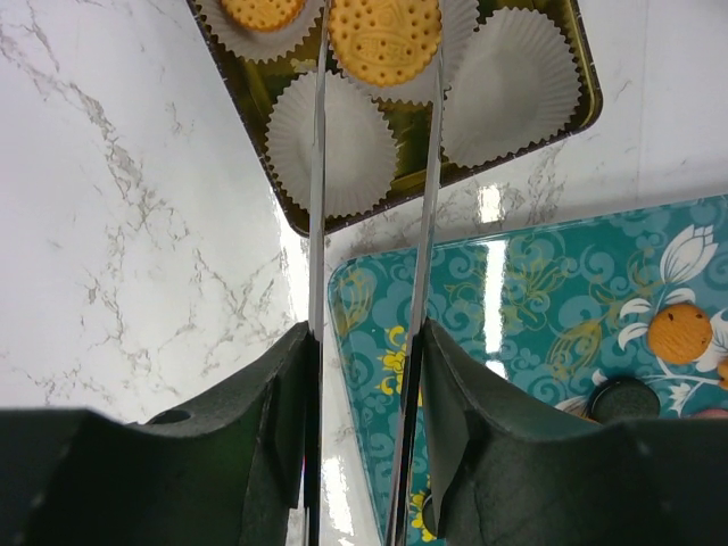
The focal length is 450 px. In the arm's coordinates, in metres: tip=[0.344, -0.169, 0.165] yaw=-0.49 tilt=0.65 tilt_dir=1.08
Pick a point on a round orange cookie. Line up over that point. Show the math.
Round orange cookie: at (385, 40)
Going straight down, the gripper lands at: (368, 255)
Error right in the image ~ 0.008 m
Error up in the image ~ 0.104 m
Image right, in the arm's axes = (cos(yaw), sin(yaw)) = (cos(-0.49), sin(-0.49)) = (0.882, -0.471)
Image up, in the arm's axes = (-sin(yaw), cos(yaw)) = (0.471, 0.882)
Move = error right * image right + error up * image up = 0.008 * (0.882, -0.471) + 0.104 * (0.471, 0.882) = (0.056, 0.088) m
Goal = tip + move = (0.344, -0.169) + (0.056, 0.088) = (0.400, -0.081) m
Distance to move = sqrt(0.056**2 + 0.088**2) = 0.104 m
Lined up before the move (within 0.02 m)? 0.104 >= 0.02, so no
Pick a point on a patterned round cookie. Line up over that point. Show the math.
Patterned round cookie: at (680, 330)
Going straight down, the gripper lands at: (368, 255)
Error right in the image ~ 0.209 m
Error up in the image ~ -0.053 m
Image right, in the arm's axes = (cos(yaw), sin(yaw)) = (cos(-0.49), sin(-0.49)) = (0.882, -0.471)
Image up, in the arm's axes = (-sin(yaw), cos(yaw)) = (0.471, 0.882)
Move = error right * image right + error up * image up = 0.209 * (0.882, -0.471) + (-0.053) * (0.471, 0.882) = (0.159, -0.145) m
Goal = tip + move = (0.344, -0.169) + (0.159, -0.145) = (0.503, -0.314) m
Distance to move = sqrt(0.159**2 + (-0.145)**2) = 0.215 m
Lined up before the move (within 0.02 m)? 0.215 >= 0.02, so no
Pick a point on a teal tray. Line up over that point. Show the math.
Teal tray: at (554, 306)
Going straight down, the gripper lands at: (368, 255)
Error right in the image ~ 0.125 m
Error up in the image ~ -0.037 m
Image right, in the arm's axes = (cos(yaw), sin(yaw)) = (cos(-0.49), sin(-0.49)) = (0.882, -0.471)
Image up, in the arm's axes = (-sin(yaw), cos(yaw)) = (0.471, 0.882)
Move = error right * image right + error up * image up = 0.125 * (0.882, -0.471) + (-0.037) * (0.471, 0.882) = (0.093, -0.092) m
Goal = tip + move = (0.344, -0.169) + (0.093, -0.092) = (0.437, -0.261) m
Distance to move = sqrt(0.093**2 + (-0.092)**2) = 0.131 m
Lined up before the move (within 0.02 m)? 0.131 >= 0.02, so no
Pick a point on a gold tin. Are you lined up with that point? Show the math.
Gold tin: at (256, 84)
Going straight down, the gripper lands at: (368, 255)
Error right in the image ~ -0.059 m
Error up in the image ~ 0.098 m
Image right, in the arm's axes = (cos(yaw), sin(yaw)) = (cos(-0.49), sin(-0.49)) = (0.882, -0.471)
Image up, in the arm's axes = (-sin(yaw), cos(yaw)) = (0.471, 0.882)
Move = error right * image right + error up * image up = -0.059 * (0.882, -0.471) + 0.098 * (0.471, 0.882) = (-0.006, 0.114) m
Goal = tip + move = (0.344, -0.169) + (-0.006, 0.114) = (0.338, -0.055) m
Distance to move = sqrt((-0.006)**2 + 0.114**2) = 0.114 m
Lined up (within 0.02 m)? 0.114 >= 0.02, so no
